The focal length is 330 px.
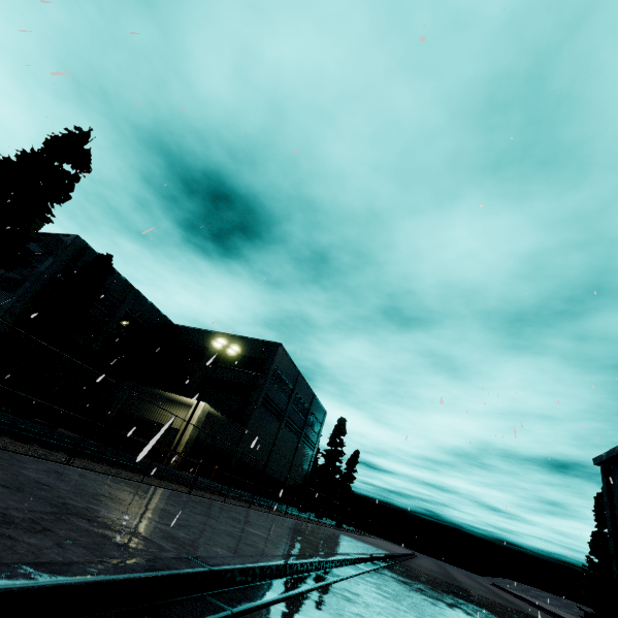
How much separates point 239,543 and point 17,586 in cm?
470

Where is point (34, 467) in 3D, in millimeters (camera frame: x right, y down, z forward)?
(-4681, 2733, 5741)

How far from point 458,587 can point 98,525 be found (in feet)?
76.4

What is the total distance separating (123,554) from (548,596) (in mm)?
80054

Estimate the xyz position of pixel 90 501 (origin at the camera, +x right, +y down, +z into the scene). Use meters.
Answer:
(-3.09, 2.75, 4.75)

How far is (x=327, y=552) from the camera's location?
9.37m

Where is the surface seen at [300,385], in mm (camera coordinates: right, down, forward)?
(-1104, 10685, 45574)

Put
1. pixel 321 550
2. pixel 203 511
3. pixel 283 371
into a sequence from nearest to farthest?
pixel 203 511 < pixel 321 550 < pixel 283 371

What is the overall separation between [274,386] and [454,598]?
27694mm

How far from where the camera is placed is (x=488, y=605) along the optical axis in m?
15.1

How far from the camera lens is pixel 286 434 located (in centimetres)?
4309

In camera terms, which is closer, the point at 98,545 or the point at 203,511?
the point at 98,545

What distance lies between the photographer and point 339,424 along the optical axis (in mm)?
73264

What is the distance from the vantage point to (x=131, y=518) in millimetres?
4680

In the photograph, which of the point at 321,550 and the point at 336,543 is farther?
the point at 336,543

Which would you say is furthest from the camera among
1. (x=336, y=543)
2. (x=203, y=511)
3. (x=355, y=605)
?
(x=336, y=543)

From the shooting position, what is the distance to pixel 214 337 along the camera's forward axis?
41371 millimetres

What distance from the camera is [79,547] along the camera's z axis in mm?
2900

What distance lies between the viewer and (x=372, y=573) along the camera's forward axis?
36.5 feet

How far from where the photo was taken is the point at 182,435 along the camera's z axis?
79.4ft

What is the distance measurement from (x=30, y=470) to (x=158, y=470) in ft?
35.2

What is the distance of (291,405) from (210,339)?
44.2ft

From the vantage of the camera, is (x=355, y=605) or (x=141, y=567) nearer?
(x=141, y=567)
